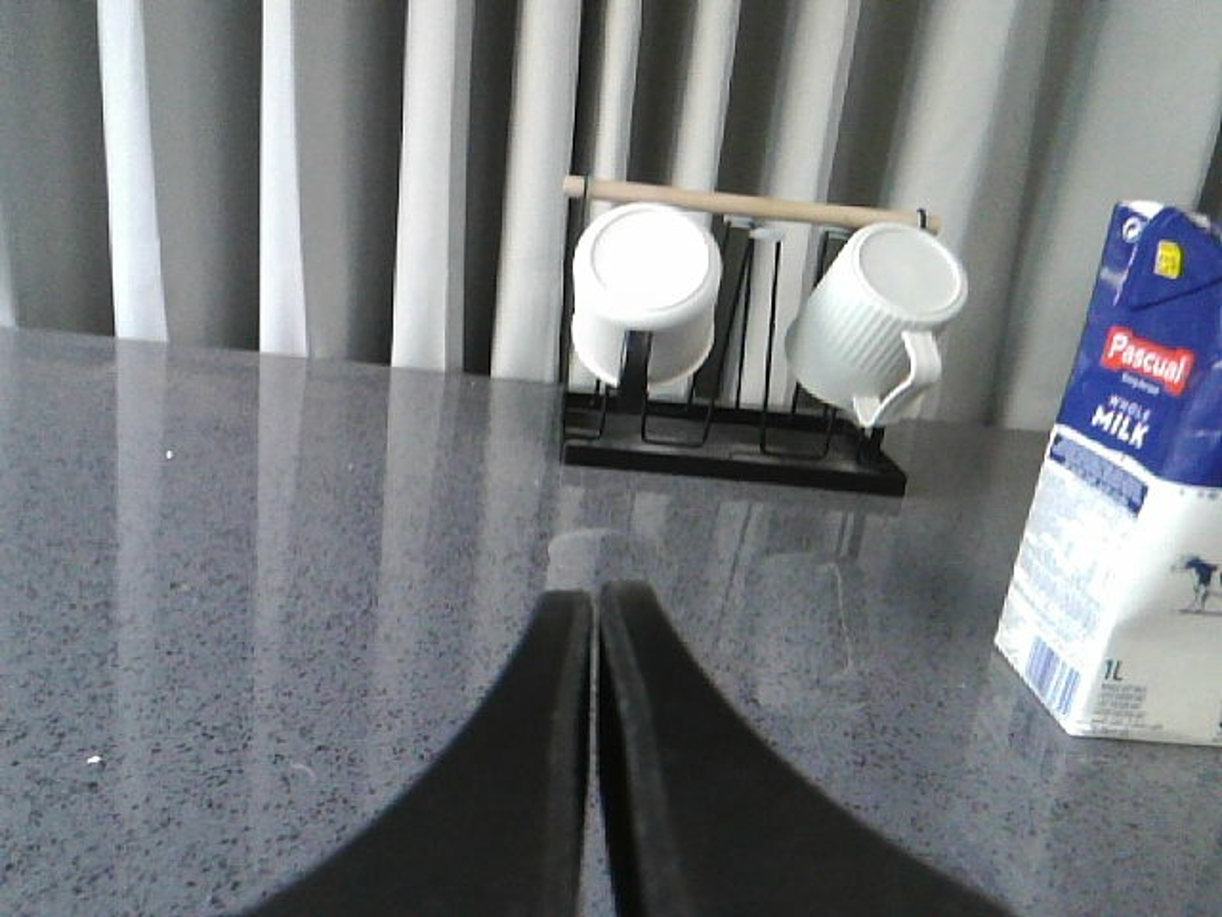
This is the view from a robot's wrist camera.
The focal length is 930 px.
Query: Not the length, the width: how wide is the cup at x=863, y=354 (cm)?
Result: Roughly 8.4 centimetres
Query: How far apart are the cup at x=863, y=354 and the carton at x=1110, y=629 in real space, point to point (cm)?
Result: Roughly 23.5 centimetres
